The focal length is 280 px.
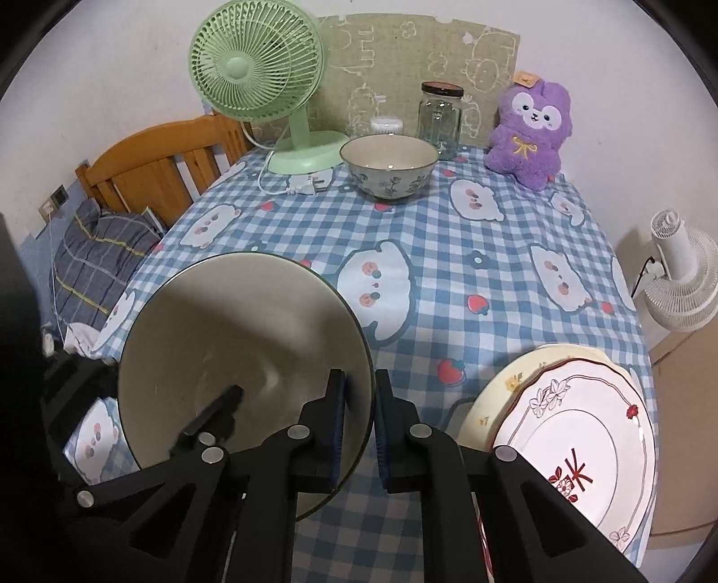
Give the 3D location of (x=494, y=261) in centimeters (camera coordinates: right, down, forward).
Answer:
(15.6, -5.3, 28.4)

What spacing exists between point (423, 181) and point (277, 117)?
245mm

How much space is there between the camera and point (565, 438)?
14.5cm

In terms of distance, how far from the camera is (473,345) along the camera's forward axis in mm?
227

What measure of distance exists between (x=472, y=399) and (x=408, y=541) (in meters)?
0.122

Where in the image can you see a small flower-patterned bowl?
(388,168)

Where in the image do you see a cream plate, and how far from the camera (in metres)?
(506, 389), 0.157 metres

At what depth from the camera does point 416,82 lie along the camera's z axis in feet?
1.258

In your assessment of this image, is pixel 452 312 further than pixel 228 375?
Yes

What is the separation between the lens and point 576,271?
0.889 feet

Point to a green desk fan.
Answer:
[255,67]

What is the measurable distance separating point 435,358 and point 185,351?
0.185 metres

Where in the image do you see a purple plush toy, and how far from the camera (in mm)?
[532,131], 312 mm

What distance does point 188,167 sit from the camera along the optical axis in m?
0.601

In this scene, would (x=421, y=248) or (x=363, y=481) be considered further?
(x=421, y=248)

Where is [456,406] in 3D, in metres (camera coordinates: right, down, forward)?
(0.078, 0.077, 0.197)

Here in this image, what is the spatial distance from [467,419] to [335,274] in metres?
0.189

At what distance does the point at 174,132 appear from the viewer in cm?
49.8

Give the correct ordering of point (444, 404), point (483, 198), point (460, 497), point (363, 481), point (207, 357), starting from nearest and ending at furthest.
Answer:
point (460, 497)
point (207, 357)
point (363, 481)
point (444, 404)
point (483, 198)

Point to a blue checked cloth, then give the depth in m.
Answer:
(449, 233), 0.312 m

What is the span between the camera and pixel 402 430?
7.8 cm

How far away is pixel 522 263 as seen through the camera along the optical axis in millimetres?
277

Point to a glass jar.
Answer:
(440, 118)
